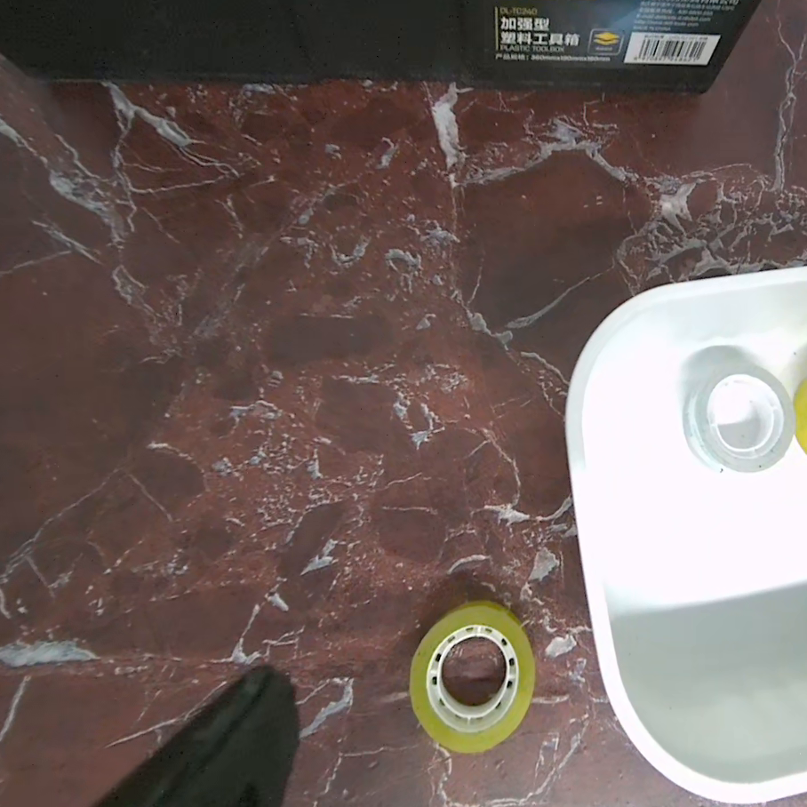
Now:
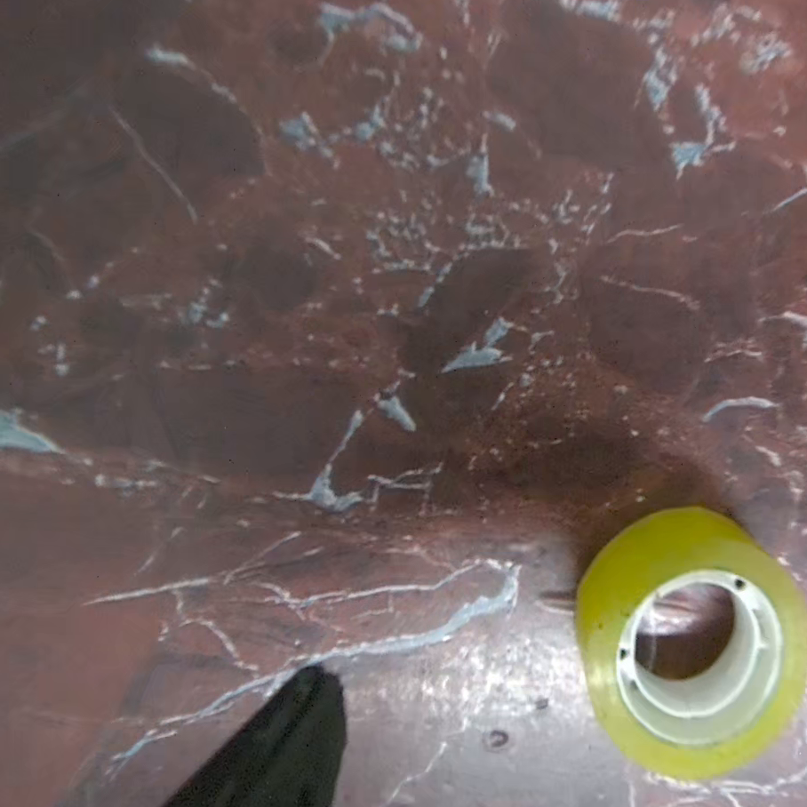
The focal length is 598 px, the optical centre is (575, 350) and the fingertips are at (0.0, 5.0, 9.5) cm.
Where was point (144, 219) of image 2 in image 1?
[145, 525]
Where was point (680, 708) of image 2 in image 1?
[466, 714]
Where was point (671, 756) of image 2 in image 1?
[461, 740]
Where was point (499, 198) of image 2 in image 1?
[325, 478]
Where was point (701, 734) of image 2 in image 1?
[477, 726]
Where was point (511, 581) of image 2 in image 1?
[348, 689]
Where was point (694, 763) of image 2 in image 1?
[473, 744]
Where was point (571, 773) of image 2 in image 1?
out of view
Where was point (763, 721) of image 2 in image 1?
[508, 718]
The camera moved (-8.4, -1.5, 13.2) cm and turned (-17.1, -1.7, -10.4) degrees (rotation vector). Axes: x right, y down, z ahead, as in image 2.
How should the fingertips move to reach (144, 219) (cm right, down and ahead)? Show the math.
Match in image 1: (145, 525)
Lens distortion: small, but non-square pixels can throw off triangulation
Depth ≈ 12.0 cm
Right of the camera = (x - centre x) · depth / focal length = (144 - 575) · 12.0 / 598 = -8.6 cm
Down from the camera = (y - centre y) · depth / focal length = (219 - 350) · 12.0 / 598 = -2.6 cm
From the fingertips = (right, down, depth) - fingertips = (-8.6, -2.6, 12.0) - (0.0, 5.0, 9.5) = (-8.6, -7.6, 2.5) cm
Would the fingertips close on that exact spot? no
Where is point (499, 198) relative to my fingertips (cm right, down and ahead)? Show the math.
Match in image 1: (325, 478)
Lens distortion: small
Corrected for the turn = (325, 478) rotated by (17.1, 1.7, 10.4) degrees = (345, 253)
Disparity in x = 345 - 499 = -154 px
Pixels from centre = 345 - 575 = -230 px
Depth = (focal length · move right - pixels from centre · move ahead) / disparity = (598 · (-8.4) - (-230) · 13.2) / (-154) = (-5023.2 - (-3036)) / (-154) = -1987.2 / (-154) = 12.9 cm
Right of the camera ≈ -1.6 cm
Down from the camera ≈ -3.1 cm
From the fingertips = (right, down, depth) - fingertips = (-1.6, -3.1, 12.9) - (0.0, 5.0, 9.5) = (-1.6, -8.1, 3.4) cm
Would the fingertips close on that exact spot? no
